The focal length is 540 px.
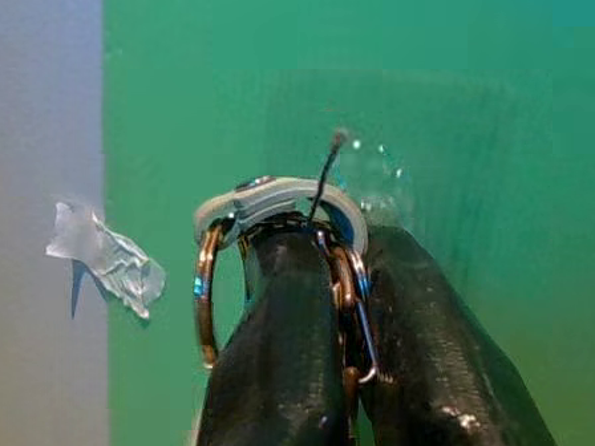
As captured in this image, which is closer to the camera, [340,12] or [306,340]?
[306,340]

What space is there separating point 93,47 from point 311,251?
0.113 m

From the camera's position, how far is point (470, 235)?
10.3cm

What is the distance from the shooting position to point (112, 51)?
15.7 centimetres

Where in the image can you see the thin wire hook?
(323,177)

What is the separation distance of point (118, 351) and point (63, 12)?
11.4 centimetres

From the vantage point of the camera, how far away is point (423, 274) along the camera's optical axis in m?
0.085

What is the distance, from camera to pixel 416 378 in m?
0.062

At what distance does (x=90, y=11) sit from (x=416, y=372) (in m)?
0.147

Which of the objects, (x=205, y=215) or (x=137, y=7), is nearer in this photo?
(x=205, y=215)

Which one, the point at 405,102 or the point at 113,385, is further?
the point at 113,385

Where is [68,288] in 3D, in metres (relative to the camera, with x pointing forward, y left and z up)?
(0.203, 0.086, -0.025)

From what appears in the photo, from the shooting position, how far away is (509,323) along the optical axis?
102 millimetres

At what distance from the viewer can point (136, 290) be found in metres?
0.175

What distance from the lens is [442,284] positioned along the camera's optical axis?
83 mm

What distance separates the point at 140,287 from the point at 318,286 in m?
0.113

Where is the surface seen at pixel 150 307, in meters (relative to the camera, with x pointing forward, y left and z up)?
(0.173, 0.047, -0.027)

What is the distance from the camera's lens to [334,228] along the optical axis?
0.102 meters
